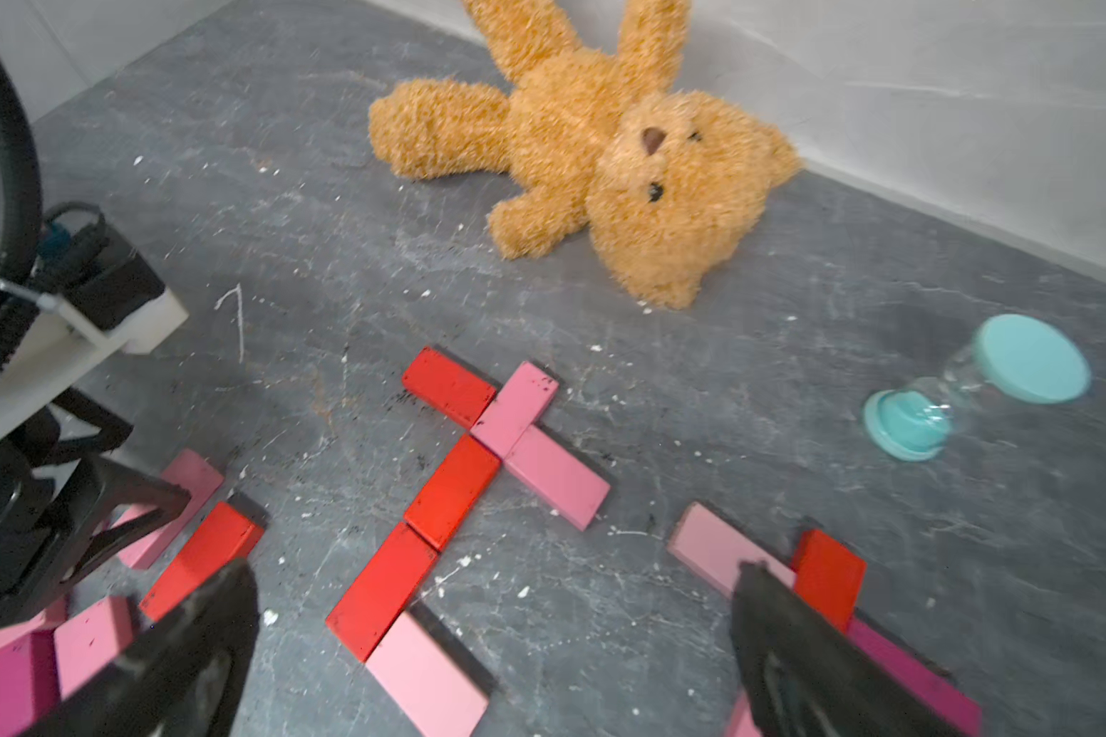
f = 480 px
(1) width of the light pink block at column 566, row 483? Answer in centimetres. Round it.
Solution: Approximately 3 cm
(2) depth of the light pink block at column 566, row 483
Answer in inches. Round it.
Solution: Approximately 11 in
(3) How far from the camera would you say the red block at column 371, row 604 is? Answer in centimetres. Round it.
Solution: Approximately 26 cm
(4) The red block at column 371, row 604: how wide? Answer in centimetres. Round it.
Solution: Approximately 3 cm
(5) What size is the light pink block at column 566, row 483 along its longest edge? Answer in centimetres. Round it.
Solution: Approximately 6 cm
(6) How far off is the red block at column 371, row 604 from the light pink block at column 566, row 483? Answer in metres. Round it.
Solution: Approximately 0.12 m
